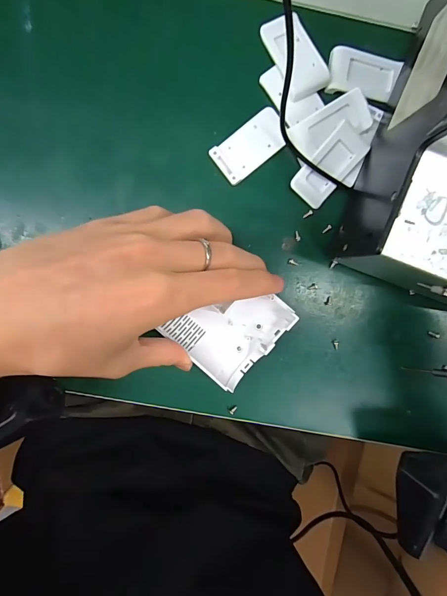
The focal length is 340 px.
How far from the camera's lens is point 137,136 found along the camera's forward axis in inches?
9.36

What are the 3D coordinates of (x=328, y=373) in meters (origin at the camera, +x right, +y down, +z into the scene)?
(0.079, 0.057, 0.253)

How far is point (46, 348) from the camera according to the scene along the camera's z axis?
0.143m

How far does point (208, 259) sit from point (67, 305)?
0.071 m

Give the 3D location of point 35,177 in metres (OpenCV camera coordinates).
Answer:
(-0.133, -0.085, 0.238)

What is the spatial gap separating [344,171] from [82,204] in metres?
0.184

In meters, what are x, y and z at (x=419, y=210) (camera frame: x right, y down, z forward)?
(0.096, -0.043, 0.166)

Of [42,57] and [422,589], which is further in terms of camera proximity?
[422,589]

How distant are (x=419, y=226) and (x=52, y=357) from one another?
7.21 inches

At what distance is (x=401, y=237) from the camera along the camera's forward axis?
0.546 feet

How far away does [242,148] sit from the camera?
0.769 ft

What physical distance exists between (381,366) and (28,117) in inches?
12.37

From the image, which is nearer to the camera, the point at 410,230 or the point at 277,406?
the point at 410,230

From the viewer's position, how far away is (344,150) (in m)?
0.228

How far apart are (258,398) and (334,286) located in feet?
0.328

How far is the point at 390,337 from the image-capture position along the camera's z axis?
256mm

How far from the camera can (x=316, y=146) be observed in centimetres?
22.9

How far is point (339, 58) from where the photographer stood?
22.9cm

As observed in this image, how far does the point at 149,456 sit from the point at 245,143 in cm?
30.7

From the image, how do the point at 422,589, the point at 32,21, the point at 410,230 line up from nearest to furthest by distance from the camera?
the point at 410,230 < the point at 32,21 < the point at 422,589

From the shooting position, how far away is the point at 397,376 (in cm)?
25.7

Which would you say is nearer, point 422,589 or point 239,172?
point 239,172

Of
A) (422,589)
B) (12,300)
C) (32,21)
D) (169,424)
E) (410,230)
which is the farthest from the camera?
(169,424)
